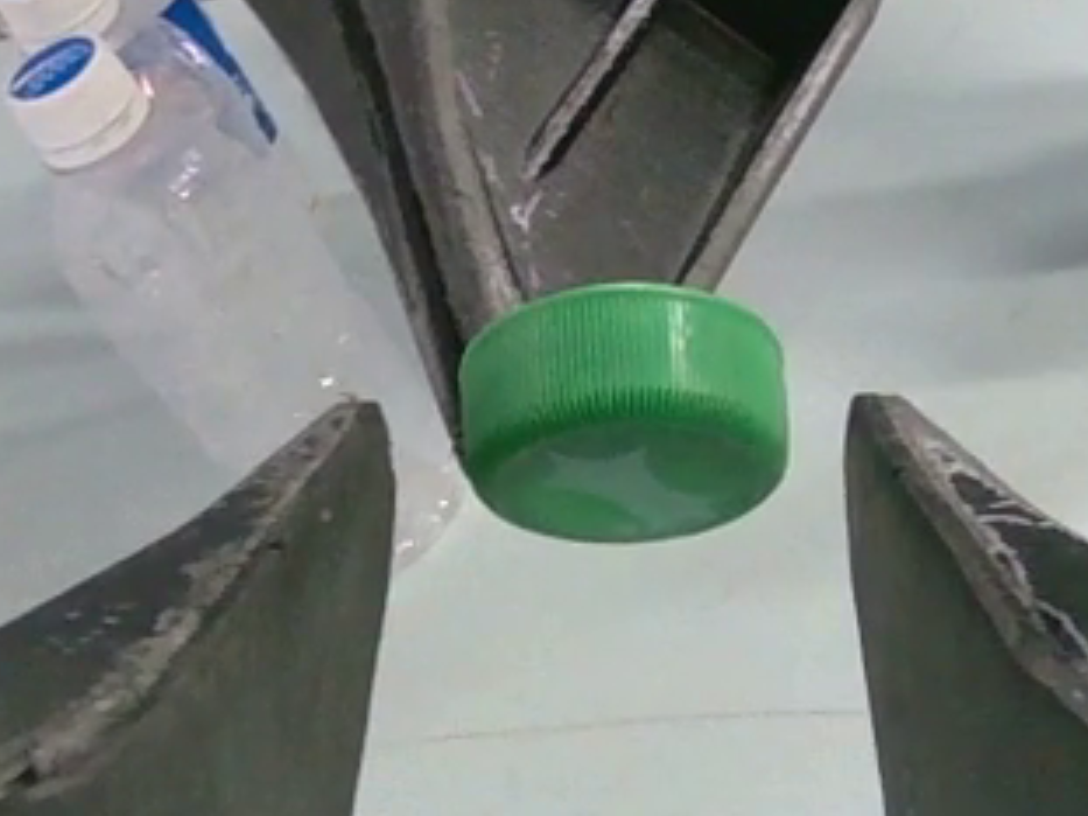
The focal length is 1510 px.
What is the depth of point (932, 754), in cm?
10.5
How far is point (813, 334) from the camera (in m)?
0.53
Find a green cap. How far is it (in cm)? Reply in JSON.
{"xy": [620, 383], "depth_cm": 12.7}
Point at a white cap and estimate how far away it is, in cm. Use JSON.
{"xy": [75, 92], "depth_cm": 38.1}
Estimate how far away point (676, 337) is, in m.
0.13
